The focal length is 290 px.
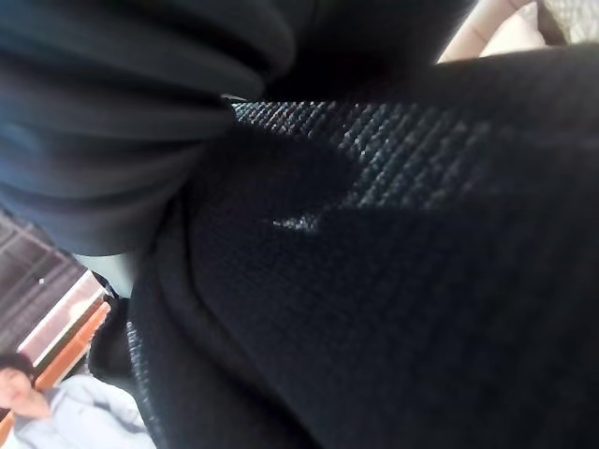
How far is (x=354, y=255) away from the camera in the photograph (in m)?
0.07

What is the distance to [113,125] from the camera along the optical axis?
6.7 cm

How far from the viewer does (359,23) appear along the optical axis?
0.238ft

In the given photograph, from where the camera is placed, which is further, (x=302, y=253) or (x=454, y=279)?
(x=302, y=253)

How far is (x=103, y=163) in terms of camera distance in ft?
0.26

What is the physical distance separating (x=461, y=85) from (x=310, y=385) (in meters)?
0.07

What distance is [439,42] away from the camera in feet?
0.26

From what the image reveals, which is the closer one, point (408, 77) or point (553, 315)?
point (553, 315)

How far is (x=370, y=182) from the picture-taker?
70 millimetres

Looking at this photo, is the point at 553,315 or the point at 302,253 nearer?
the point at 553,315

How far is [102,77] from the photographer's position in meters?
0.06

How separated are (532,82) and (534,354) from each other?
54mm

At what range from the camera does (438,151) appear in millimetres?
62

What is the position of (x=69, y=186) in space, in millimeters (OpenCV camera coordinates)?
(-58, -14, 80)

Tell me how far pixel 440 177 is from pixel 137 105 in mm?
67

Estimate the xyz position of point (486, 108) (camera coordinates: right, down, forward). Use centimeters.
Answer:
(4.1, -2.7, 6.0)

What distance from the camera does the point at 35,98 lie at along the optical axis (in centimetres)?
5.3

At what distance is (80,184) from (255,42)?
0.06 meters

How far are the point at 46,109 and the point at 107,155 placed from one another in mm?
23

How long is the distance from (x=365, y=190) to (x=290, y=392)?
49mm

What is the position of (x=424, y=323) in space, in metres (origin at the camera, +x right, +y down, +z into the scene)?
(0.025, 0.015, 0.053)
